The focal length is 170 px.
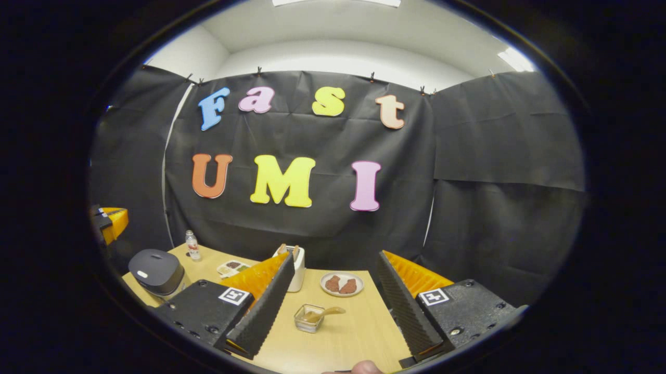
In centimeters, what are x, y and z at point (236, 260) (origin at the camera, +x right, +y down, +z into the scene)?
(-53.8, 43.5, 72.3)

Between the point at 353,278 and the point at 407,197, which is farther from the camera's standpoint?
the point at 407,197

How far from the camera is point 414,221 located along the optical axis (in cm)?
93.7

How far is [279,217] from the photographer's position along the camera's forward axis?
0.888m

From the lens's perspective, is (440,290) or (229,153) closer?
(440,290)

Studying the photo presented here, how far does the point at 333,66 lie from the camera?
0.945 metres

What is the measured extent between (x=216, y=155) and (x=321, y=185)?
0.679 metres

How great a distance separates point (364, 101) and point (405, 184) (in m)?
0.666

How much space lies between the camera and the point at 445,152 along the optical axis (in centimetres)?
86.7

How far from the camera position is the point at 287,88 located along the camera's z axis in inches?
35.08

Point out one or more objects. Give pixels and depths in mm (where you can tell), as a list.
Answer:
- white toaster (298, 271): 574 mm
- wooden table (354, 332)
- water bottle (192, 245)
- dark grey rice cooker (156, 270)
- small compartment tray (232, 268): 621 mm
- clear chopstick holder (309, 317)

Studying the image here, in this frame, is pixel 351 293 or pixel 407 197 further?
pixel 407 197

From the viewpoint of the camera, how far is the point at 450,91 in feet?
2.484

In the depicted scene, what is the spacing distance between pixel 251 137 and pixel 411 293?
1045 millimetres

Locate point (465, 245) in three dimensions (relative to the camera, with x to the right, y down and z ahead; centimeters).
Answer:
(68.0, 33.0, 63.8)

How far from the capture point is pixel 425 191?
94.7 centimetres

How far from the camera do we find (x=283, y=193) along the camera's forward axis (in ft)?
2.943

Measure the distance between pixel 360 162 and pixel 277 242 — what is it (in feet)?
2.292
